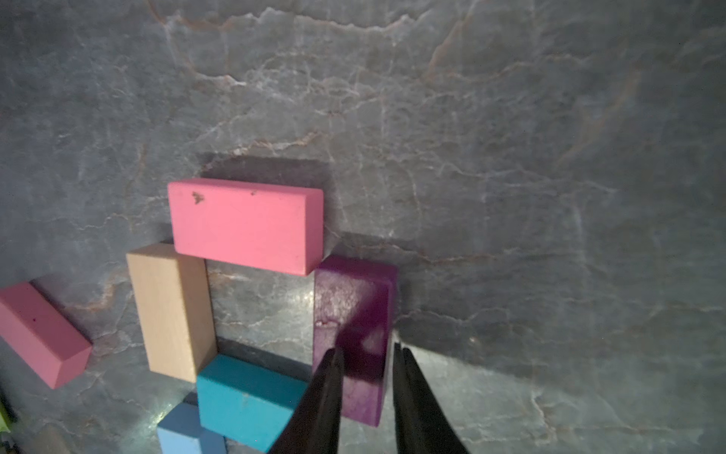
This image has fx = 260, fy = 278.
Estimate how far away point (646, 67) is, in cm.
6.9
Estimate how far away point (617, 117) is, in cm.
7.3
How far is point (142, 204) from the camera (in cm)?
12.6
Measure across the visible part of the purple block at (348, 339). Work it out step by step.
Physical span ≈ 2.8 cm
Edge pixels: (313, 336), (388, 344)
Span in the image = √((388 - 313)² + (344 - 336)²) = 75 px
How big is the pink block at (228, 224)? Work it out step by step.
Physical span ≈ 6.2 cm
Edge pixels: (171, 219), (322, 233)
Span in the image = √((322 - 171)² + (233 - 219)²) = 152 px
